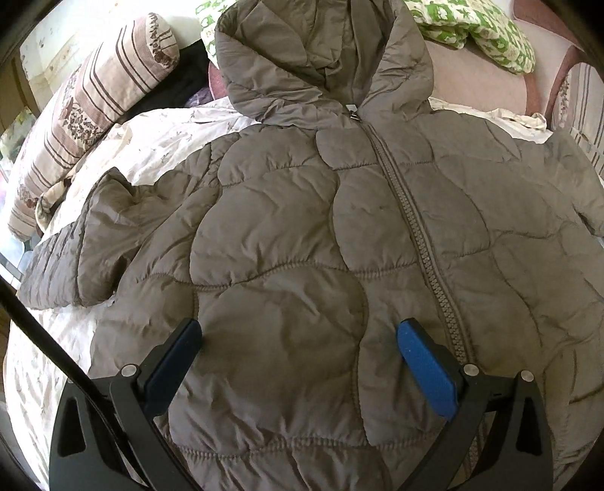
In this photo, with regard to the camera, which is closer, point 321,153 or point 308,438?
point 308,438

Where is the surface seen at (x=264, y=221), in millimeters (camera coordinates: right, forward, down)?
(-25, 156, -21)

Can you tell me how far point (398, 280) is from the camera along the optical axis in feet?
0.396

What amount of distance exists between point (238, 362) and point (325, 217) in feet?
0.343

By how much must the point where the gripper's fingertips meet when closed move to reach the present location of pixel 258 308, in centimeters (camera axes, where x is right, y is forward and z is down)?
(-2.1, -1.4, -0.6)

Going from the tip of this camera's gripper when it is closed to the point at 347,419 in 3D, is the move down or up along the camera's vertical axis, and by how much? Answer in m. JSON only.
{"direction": "down", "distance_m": 0.039}

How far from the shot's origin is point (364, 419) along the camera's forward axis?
80 millimetres

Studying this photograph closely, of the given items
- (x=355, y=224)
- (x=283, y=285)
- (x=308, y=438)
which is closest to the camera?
(x=308, y=438)

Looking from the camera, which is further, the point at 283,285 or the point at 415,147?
the point at 415,147

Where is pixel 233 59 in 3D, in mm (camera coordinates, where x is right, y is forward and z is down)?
(-84, 206, -242)

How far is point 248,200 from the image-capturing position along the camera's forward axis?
172mm

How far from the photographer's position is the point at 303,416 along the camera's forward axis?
8.3 cm

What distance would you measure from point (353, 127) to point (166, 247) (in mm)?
219

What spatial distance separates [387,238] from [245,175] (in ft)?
0.433

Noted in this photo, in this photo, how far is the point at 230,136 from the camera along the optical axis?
257 mm

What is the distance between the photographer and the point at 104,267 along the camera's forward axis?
13.8 centimetres

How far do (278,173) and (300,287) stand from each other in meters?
0.108

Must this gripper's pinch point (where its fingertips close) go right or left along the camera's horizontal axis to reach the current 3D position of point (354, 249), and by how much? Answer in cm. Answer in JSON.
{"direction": "right", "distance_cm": 3.2}

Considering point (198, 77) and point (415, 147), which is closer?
point (415, 147)

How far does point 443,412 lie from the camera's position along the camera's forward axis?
0.054 metres

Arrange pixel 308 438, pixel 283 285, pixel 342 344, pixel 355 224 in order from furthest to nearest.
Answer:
pixel 355 224, pixel 283 285, pixel 342 344, pixel 308 438

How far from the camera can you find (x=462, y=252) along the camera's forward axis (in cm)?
12.5

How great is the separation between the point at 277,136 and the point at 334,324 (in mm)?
205

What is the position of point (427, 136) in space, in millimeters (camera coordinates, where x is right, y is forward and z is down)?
(139, 205, -128)

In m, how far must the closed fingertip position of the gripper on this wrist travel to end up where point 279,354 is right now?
0.035

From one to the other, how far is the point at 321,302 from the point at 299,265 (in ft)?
0.087

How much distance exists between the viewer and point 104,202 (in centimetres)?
16.3
